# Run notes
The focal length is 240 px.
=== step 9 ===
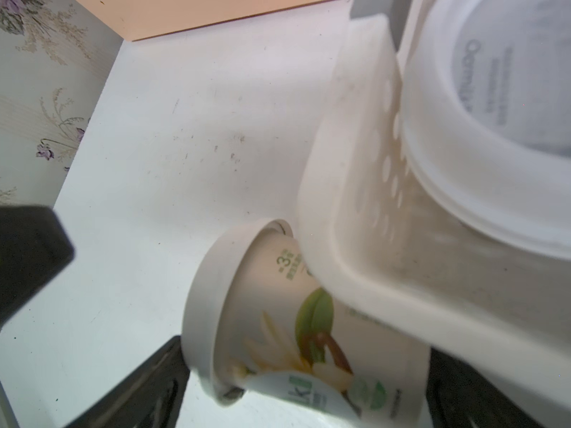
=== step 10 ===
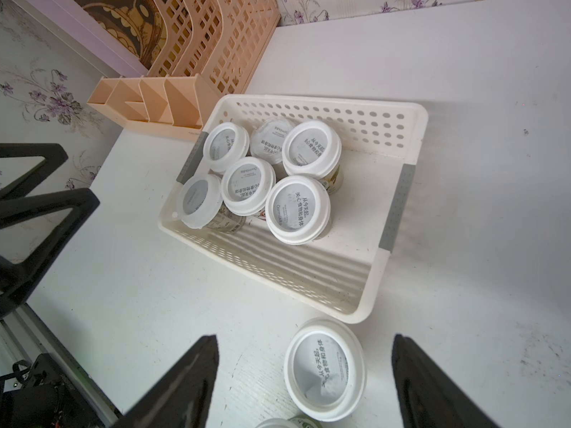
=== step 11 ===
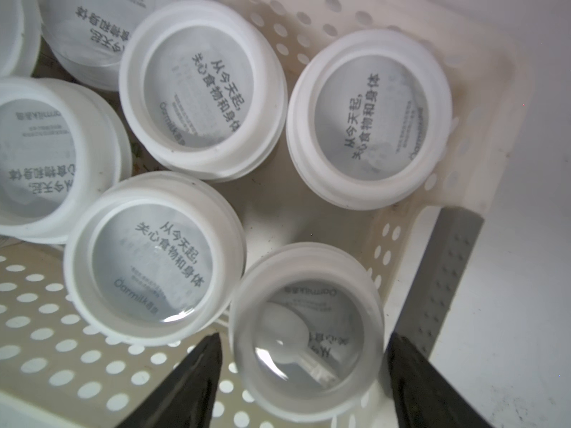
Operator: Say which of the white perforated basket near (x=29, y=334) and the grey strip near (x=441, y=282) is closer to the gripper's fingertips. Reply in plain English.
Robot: It would be the grey strip.
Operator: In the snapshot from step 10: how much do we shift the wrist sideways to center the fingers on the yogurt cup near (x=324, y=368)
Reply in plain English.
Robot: Probably 0.020 meters right.
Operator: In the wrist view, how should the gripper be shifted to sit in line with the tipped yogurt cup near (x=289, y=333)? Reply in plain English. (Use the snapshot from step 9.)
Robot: Roughly 0.004 meters left and 0.024 meters up.
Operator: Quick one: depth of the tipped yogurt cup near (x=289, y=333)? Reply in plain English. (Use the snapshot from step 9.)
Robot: 0.073 meters from the camera.
